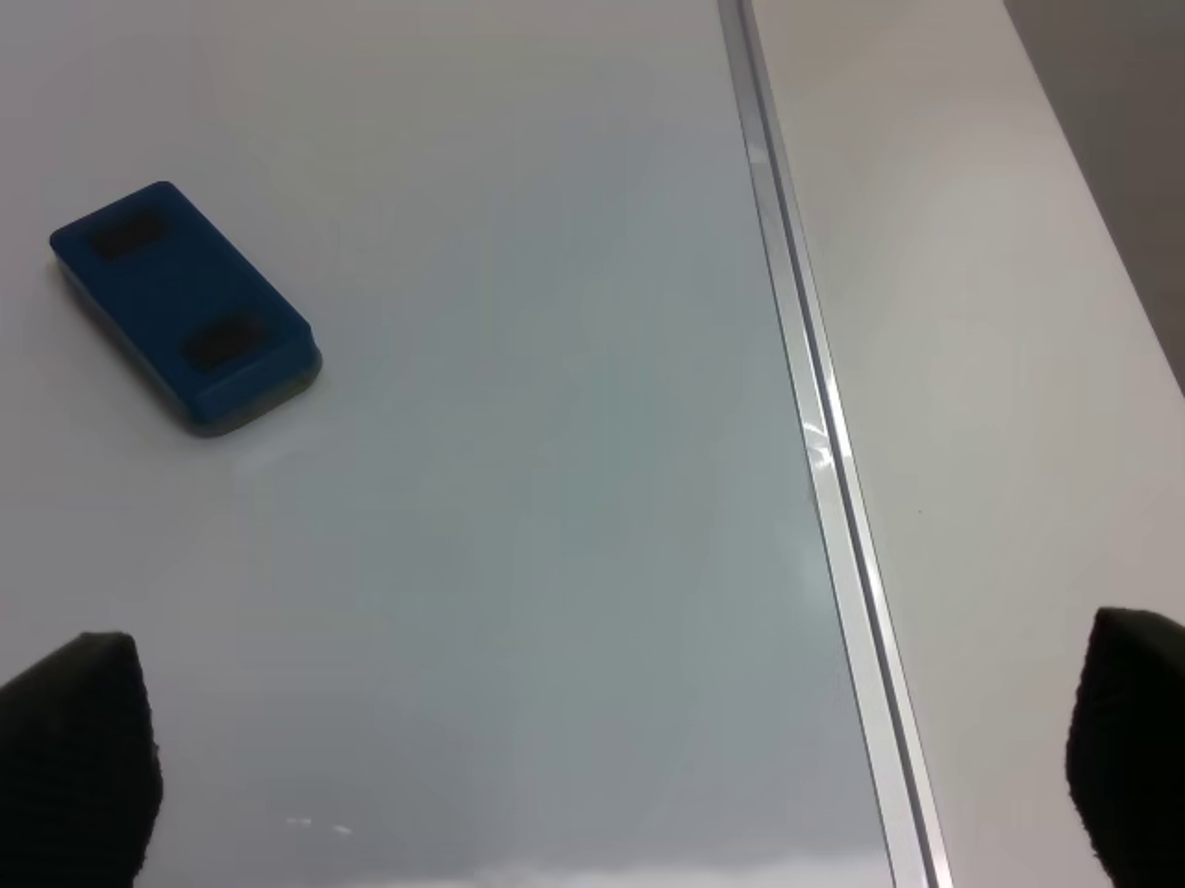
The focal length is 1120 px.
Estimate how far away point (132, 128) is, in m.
0.53
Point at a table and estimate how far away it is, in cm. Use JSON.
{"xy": [1000, 370], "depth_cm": 46.5}
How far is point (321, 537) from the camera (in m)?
0.40
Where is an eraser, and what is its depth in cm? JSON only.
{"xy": [182, 306], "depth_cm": 42.6}
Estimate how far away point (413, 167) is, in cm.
52.0
